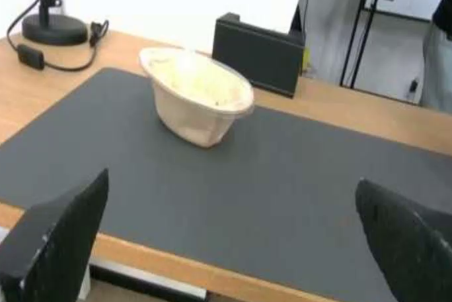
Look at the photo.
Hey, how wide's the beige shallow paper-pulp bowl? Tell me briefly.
14.3 cm wide.
